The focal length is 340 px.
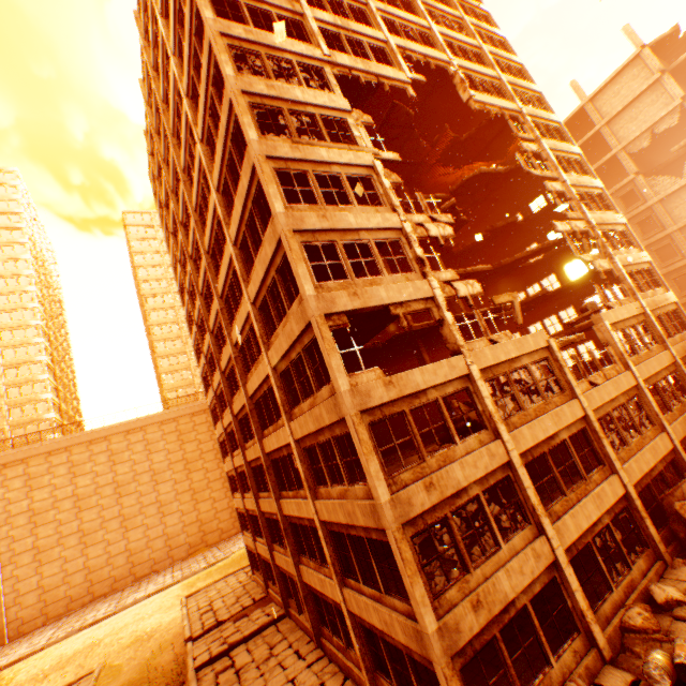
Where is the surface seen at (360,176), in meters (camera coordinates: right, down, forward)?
(0.70, -6.59, 13.57)

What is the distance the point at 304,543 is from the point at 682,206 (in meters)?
41.0

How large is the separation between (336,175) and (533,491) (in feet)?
42.3

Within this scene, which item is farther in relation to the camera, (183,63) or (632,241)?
(632,241)

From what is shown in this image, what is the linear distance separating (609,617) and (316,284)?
13597 mm

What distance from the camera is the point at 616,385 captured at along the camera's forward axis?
603 inches

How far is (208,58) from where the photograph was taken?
538 inches

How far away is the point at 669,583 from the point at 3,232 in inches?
3307

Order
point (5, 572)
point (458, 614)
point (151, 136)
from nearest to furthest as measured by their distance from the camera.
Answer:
1. point (458, 614)
2. point (151, 136)
3. point (5, 572)

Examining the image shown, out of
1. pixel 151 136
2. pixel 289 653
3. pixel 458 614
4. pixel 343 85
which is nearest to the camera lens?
pixel 458 614

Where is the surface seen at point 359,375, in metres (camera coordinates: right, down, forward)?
(0.49, 0.96, 10.02)

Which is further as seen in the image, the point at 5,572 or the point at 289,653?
the point at 5,572

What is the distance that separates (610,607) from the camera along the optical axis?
10.7m

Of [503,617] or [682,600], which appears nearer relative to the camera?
[503,617]

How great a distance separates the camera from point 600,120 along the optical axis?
111ft

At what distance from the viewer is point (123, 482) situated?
4275 centimetres

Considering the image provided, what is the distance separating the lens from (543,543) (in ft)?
34.0

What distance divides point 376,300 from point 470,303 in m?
4.47

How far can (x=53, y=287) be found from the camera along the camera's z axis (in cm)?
6894

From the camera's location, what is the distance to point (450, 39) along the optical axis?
75.0ft

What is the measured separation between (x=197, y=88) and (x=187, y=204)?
7419mm

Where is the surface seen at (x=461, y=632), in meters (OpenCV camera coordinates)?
(2.88, 7.04, 8.33)

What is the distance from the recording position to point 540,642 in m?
9.30
